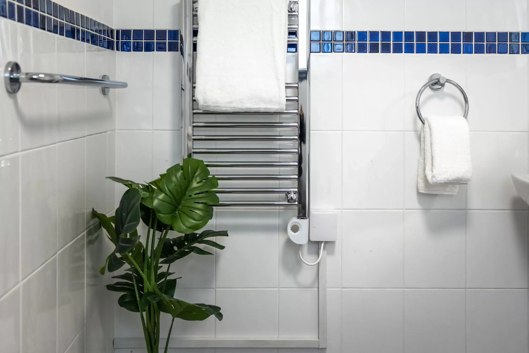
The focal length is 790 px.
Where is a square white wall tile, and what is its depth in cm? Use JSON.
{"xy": [38, 208], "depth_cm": 183.8}
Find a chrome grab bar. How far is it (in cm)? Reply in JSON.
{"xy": [57, 78], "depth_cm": 170.1}
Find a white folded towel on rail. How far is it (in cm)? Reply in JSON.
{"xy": [444, 155], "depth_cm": 233.2}
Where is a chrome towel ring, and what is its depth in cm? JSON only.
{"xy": [437, 86], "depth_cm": 245.3}
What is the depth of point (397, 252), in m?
2.50
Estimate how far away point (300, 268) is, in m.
2.51
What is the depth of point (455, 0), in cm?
244.7
